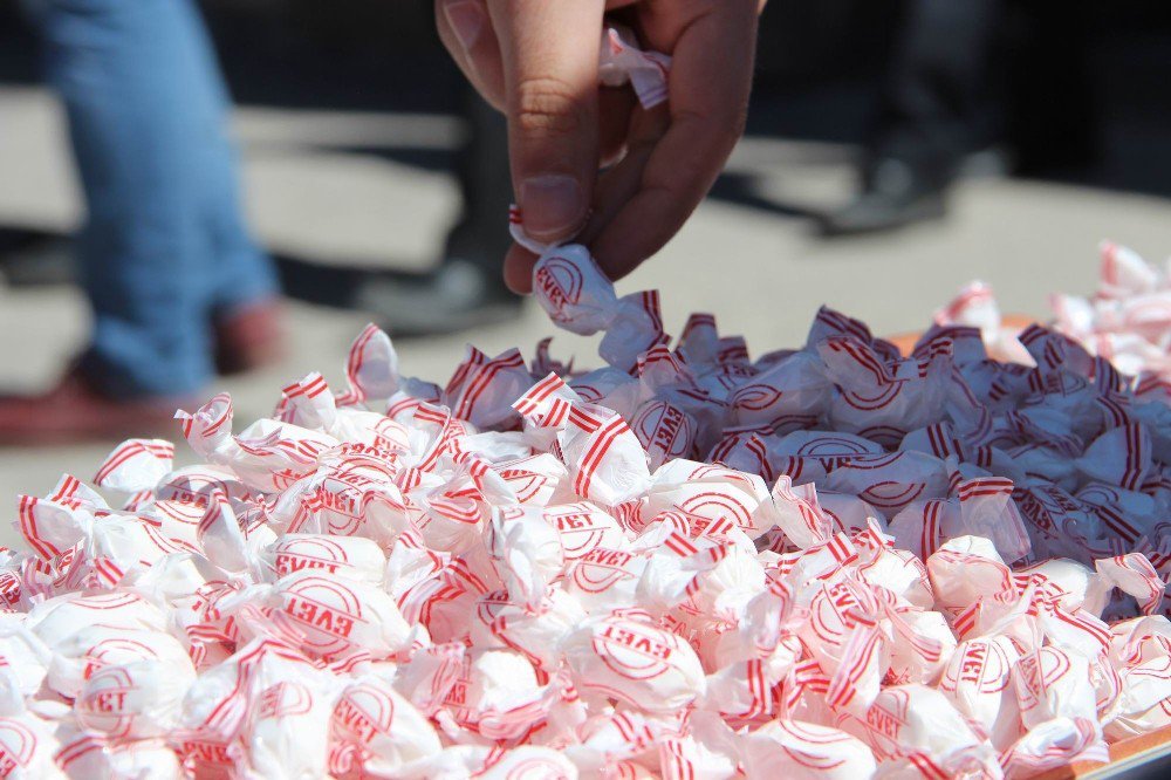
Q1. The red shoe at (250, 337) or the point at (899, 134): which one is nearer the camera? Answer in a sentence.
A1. In the depth comparison of the red shoe at (250, 337) and the point at (899, 134), the closer one is the red shoe at (250, 337).

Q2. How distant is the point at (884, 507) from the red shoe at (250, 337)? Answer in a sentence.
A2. The distance from the red shoe at (250, 337) to the point at (884, 507) is 114 cm.

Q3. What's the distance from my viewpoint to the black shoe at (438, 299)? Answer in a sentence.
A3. In this image, the depth of the black shoe at (438, 299) is roughly 256 cm.

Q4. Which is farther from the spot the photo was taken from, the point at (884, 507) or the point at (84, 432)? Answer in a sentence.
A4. Looking at the point at (884, 507) and the point at (84, 432), the one further back is the point at (84, 432).

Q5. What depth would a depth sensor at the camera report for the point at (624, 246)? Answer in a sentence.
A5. From the lens, the point at (624, 246) is about 146 cm away.

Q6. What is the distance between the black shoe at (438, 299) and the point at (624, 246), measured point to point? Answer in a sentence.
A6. From the black shoe at (438, 299) to the point at (624, 246) it is 112 cm.

